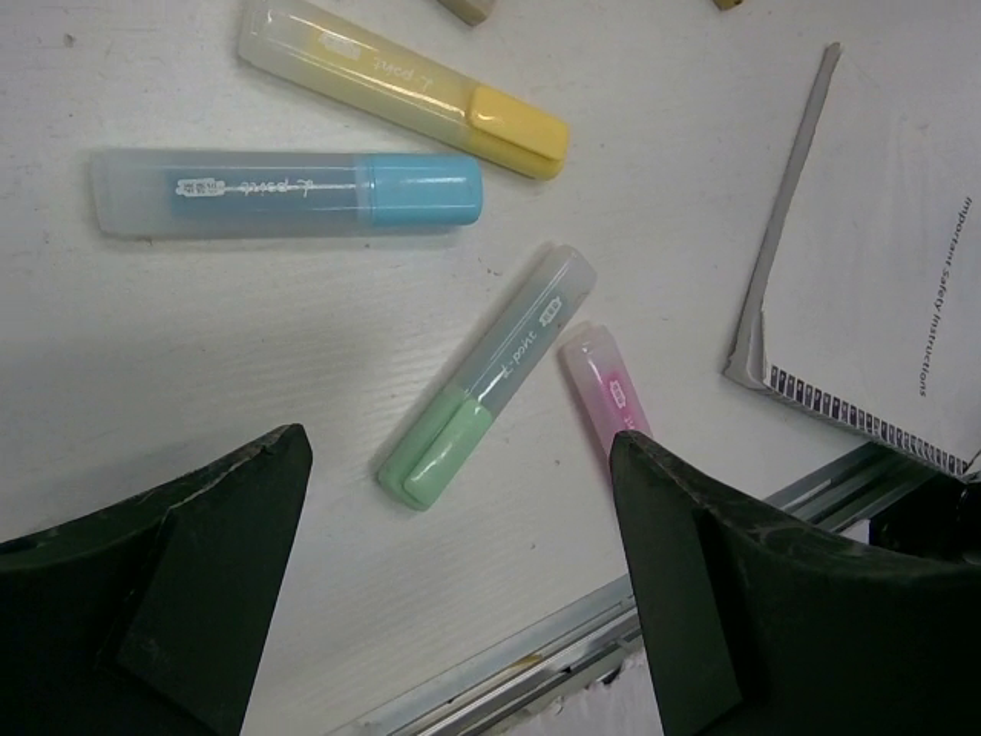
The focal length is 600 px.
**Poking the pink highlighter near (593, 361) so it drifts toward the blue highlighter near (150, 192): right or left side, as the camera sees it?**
Right.

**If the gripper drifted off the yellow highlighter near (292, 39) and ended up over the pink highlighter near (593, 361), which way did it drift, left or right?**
Right.

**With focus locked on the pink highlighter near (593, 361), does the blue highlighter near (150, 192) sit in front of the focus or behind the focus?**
In front of the focus.

